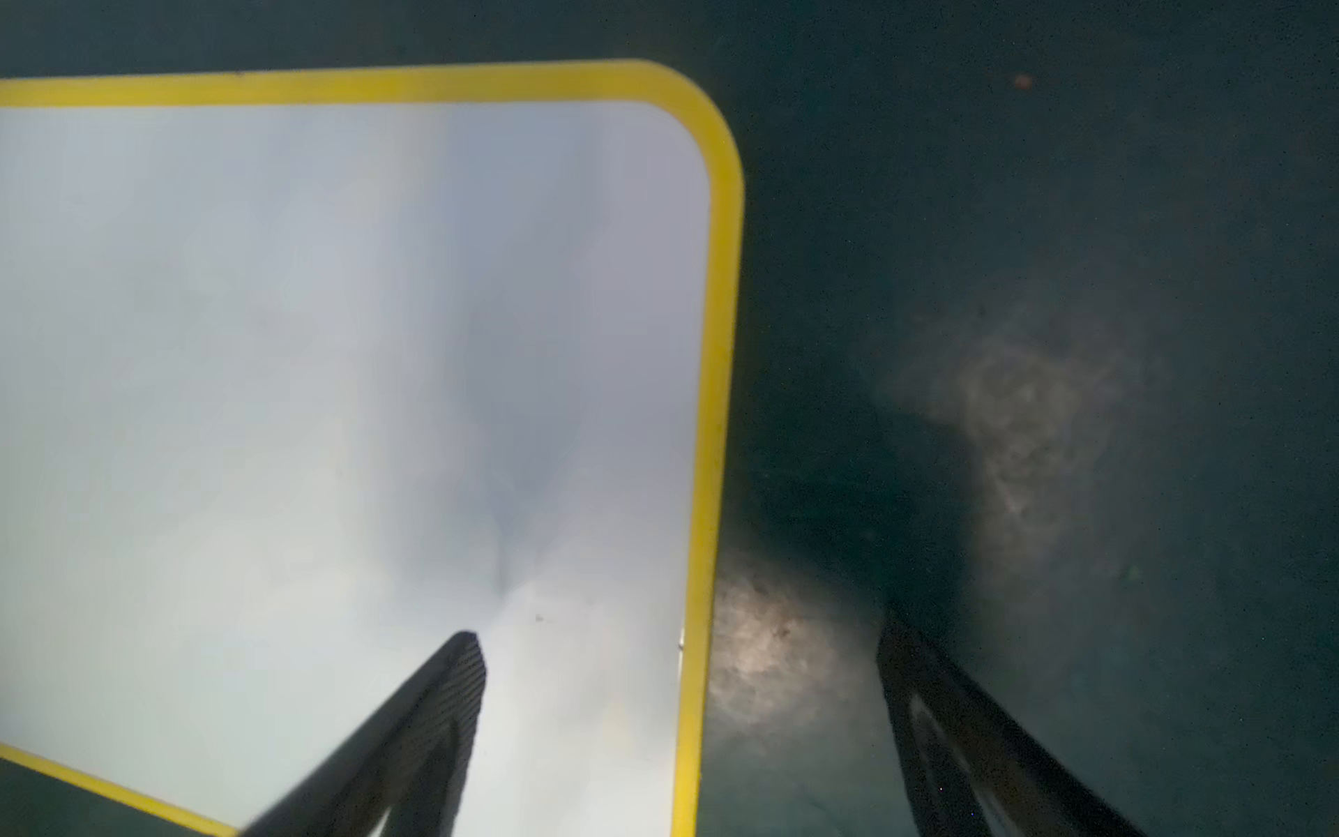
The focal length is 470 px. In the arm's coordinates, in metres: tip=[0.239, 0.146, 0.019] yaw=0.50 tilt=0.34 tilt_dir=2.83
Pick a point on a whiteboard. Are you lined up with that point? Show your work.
Whiteboard: at (369, 298)
Going straight down, the gripper lands at: (686, 616)
Error right in the picture ≈ -0.076 m
Error up in the picture ≈ 0.068 m
Picture right, in the arm's axes = (cos(yaw), sin(yaw)) = (cos(0.50), sin(0.50)) = (0.878, 0.479)
Picture up, in the arm's axes = (-sin(yaw), cos(yaw)) = (-0.479, 0.878)
Move = error right × picture right + error up × picture up = -0.076 × (0.878, 0.479) + 0.068 × (-0.479, 0.878) = (-0.099, 0.023) m
Target = tip + move = (0.239, 0.146) + (-0.099, 0.023) = (0.140, 0.169) m
Length of the move = √((-0.099)² + 0.023²) = 0.102 m
Lined up (within 0.02 m)? 0.102 ≥ 0.02, so no
